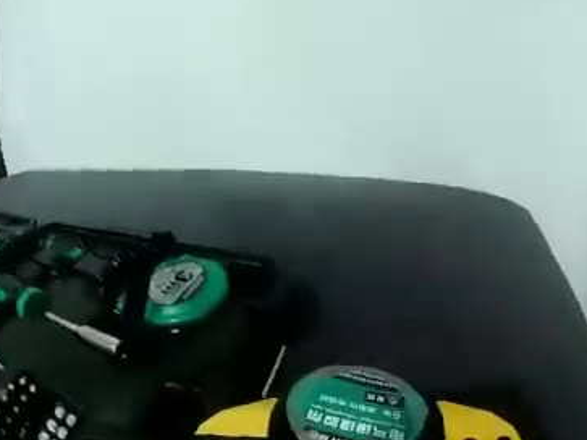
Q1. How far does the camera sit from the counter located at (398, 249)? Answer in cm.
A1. Roughly 24.6 cm

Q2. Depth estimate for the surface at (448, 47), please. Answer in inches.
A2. Roughly 12.0 in

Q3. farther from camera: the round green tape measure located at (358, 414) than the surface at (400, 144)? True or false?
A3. False

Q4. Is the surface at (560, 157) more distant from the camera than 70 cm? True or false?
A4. False

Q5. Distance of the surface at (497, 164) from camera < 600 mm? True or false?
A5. True

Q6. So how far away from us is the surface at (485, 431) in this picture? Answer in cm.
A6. Roughly 7.0 cm

